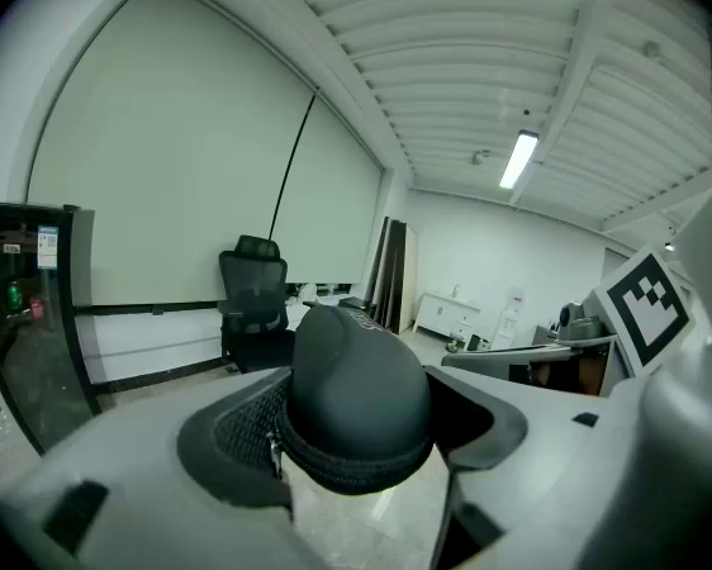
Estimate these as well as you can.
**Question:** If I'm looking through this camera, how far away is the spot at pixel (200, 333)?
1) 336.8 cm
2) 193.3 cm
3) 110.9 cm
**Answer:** 3

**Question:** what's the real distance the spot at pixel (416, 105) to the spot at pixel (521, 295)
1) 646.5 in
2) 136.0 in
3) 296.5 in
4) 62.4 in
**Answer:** 2

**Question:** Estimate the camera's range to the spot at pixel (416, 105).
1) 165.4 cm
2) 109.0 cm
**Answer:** 1

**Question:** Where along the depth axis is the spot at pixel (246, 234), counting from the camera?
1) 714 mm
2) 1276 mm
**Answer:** 2

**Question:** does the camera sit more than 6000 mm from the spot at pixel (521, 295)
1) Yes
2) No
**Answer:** 2

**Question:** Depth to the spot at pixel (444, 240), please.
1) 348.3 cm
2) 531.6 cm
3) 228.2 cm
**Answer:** 1

